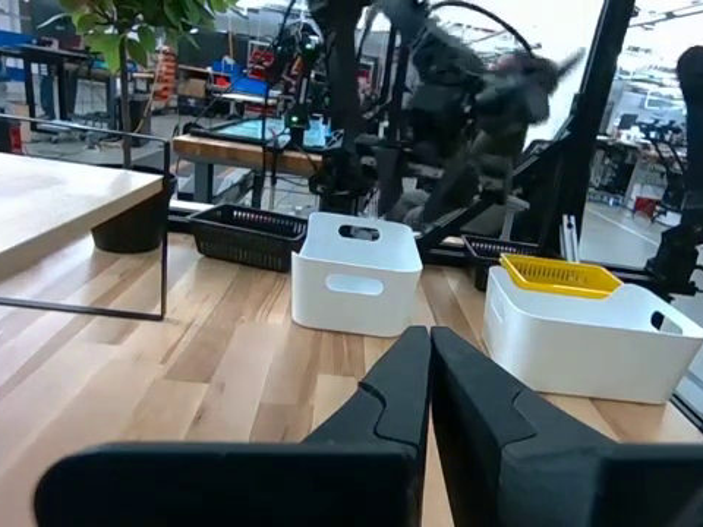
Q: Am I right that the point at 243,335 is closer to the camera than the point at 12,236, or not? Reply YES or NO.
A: NO.
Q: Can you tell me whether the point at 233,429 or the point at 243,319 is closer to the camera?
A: The point at 233,429, by the look of it.
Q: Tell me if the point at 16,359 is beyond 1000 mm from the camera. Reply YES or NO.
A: NO.
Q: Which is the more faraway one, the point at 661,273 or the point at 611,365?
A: That would be the point at 661,273.
